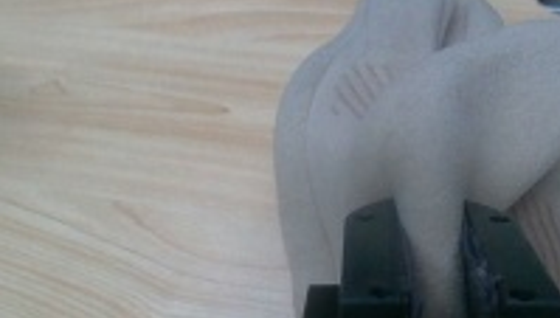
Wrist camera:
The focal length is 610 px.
the spot at (173, 37) z-depth ... 32.7 centimeters.
the spot at (282, 49) camera range ... 29.9 centimeters.
camera-to-spot at (499, 63) distance ... 11.4 centimeters.
less depth (the spot at (68, 310) vs the spot at (420, 97)) ... The spot at (420, 97).
camera range to the spot at (552, 37) ... 11.5 centimeters.
the spot at (401, 119) depth ... 11.2 centimeters.
